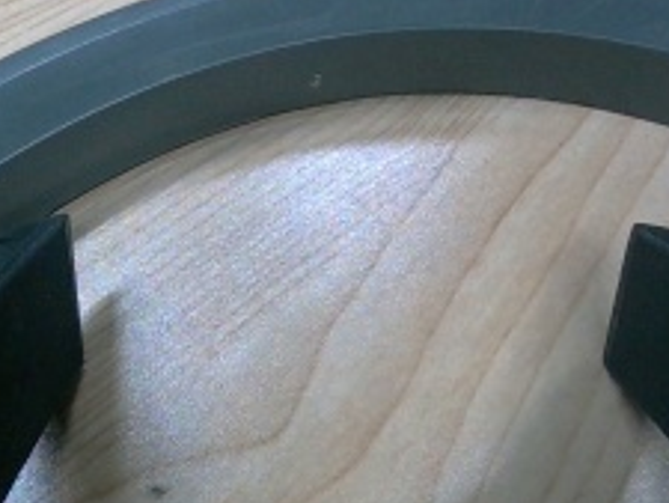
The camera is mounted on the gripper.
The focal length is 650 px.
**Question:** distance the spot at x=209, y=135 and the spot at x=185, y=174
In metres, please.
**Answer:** Approximately 0.009 m.

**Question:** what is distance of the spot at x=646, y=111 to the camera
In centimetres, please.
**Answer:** 12.5 cm.

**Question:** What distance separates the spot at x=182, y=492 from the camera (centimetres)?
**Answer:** It's about 9.1 cm away.

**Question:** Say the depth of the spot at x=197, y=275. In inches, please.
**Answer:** I'd say 4.1 in.

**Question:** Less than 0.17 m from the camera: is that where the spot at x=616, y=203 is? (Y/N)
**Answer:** Y

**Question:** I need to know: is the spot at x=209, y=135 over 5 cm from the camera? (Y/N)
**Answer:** Y

